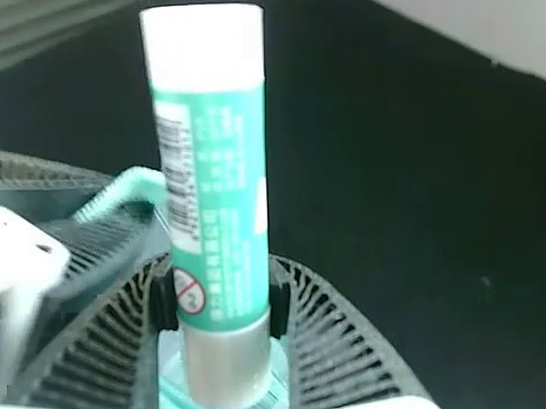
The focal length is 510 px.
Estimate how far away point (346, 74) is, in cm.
55.5
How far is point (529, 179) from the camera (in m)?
0.441
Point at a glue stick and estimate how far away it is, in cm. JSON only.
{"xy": [210, 198], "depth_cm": 10.7}
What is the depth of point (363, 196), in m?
0.437
